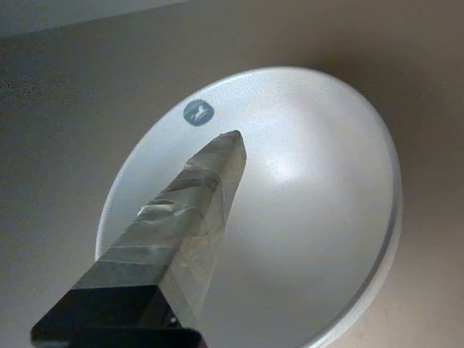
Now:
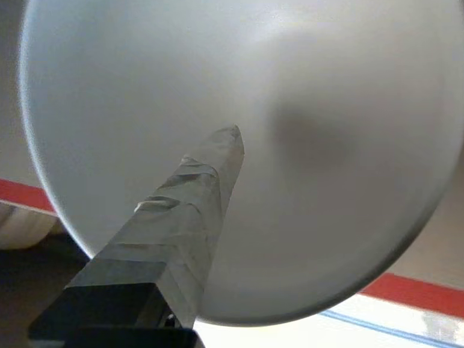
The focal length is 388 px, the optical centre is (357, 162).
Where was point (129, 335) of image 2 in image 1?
on the gripper
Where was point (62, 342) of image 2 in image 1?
on the gripper
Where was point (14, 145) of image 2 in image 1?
hidden
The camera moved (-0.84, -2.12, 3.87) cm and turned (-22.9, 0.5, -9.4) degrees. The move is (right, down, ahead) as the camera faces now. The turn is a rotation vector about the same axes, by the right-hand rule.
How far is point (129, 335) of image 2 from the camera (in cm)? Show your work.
In image 1: it moves with the camera, so can't triangulate
Depth ~ 6.3 cm
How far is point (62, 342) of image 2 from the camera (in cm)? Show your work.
In image 1: it moves with the camera, so can't triangulate
Depth ~ 6.5 cm
